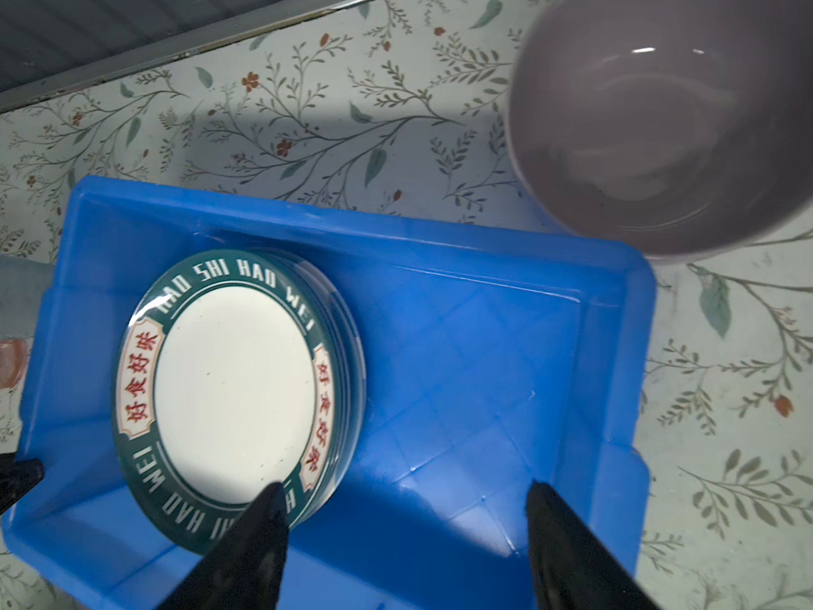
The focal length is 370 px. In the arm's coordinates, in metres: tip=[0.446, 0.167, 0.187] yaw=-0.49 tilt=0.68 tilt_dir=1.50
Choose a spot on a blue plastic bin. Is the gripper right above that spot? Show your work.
Blue plastic bin: pixel (504, 321)
Spot straight below the gripper: (483, 407)
Error right in the picture ~ 0.016 m
Error up in the picture ~ 0.054 m
Picture right, in the arm's axes = (cos(yaw), sin(yaw)) = (cos(-0.49), sin(-0.49)) = (0.882, -0.471)
Picture up, in the arm's axes = (-sin(yaw), cos(yaw)) = (0.471, 0.882)
Move = error right * picture right + error up * picture up = 0.016 * (0.882, -0.471) + 0.054 * (0.471, 0.882) = (0.040, 0.040) m
New position = tip + move = (0.446, 0.167) + (0.040, 0.040) = (0.486, 0.207) m
Length of the move = sqrt(0.040**2 + 0.040**2) = 0.057 m
Lined up (within 0.02 m)? 0.057 >= 0.02, so no
